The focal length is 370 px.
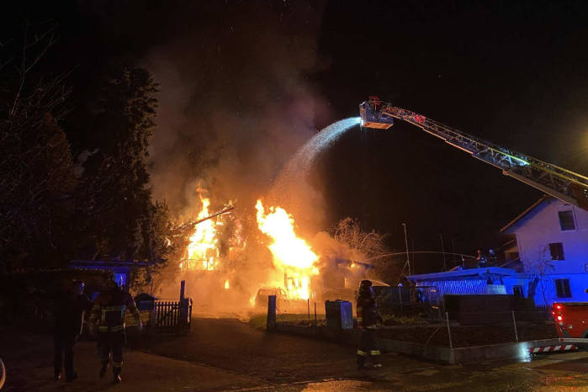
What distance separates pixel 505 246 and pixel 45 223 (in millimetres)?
46275

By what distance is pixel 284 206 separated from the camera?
37525 mm

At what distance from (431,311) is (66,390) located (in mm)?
14312

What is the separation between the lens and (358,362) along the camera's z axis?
7.91 m

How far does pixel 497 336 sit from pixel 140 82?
76.5 feet

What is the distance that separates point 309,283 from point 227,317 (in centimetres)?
1466

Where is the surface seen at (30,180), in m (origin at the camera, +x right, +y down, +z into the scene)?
(-5.13, -0.30, 7.26)

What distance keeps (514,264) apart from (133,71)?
35.0 metres

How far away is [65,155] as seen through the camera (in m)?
16.7

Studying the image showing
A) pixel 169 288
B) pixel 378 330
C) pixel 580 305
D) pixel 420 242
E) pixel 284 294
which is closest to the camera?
pixel 580 305

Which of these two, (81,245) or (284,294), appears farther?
(284,294)

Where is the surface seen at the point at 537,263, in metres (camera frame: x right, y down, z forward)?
(20.63, 5.76, 31.91)

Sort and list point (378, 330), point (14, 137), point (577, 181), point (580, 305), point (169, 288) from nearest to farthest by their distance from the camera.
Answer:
point (14, 137)
point (580, 305)
point (378, 330)
point (577, 181)
point (169, 288)

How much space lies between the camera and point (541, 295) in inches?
1259

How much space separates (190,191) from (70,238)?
83.1 feet

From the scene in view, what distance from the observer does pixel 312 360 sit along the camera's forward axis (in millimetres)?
8802

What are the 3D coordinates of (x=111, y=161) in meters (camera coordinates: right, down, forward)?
(-10.28, -1.91, 21.02)

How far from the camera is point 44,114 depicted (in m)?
7.26

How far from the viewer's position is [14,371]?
274 inches

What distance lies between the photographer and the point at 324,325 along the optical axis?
1265 centimetres

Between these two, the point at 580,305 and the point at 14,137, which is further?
the point at 580,305

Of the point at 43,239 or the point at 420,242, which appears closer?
the point at 43,239

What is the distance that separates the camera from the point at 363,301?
27.8 feet
